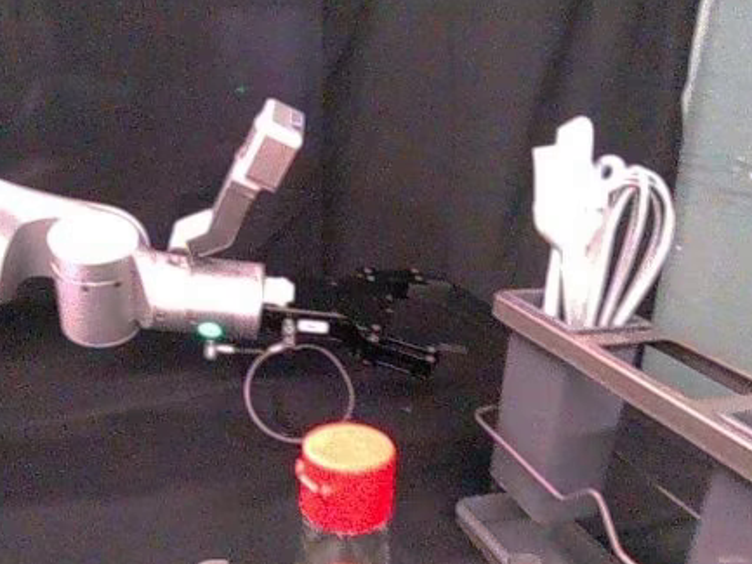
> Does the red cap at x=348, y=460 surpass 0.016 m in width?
Yes
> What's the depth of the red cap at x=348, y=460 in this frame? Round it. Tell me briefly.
The red cap at x=348, y=460 is at a depth of 8 in.
